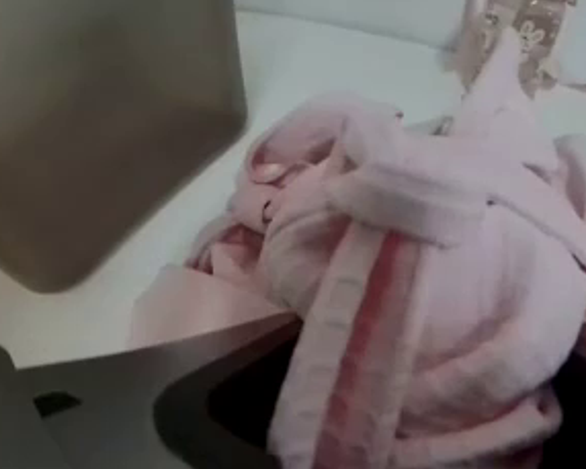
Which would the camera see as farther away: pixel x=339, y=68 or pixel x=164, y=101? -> Comparing pixel x=164, y=101 and pixel x=339, y=68, the more distant object is pixel x=339, y=68.
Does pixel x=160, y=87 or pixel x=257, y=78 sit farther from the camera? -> As for pixel x=160, y=87 and pixel x=257, y=78, the farther away is pixel x=257, y=78.
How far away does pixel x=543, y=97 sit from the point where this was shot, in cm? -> The picture puts pixel x=543, y=97 at a depth of 25.2 cm.
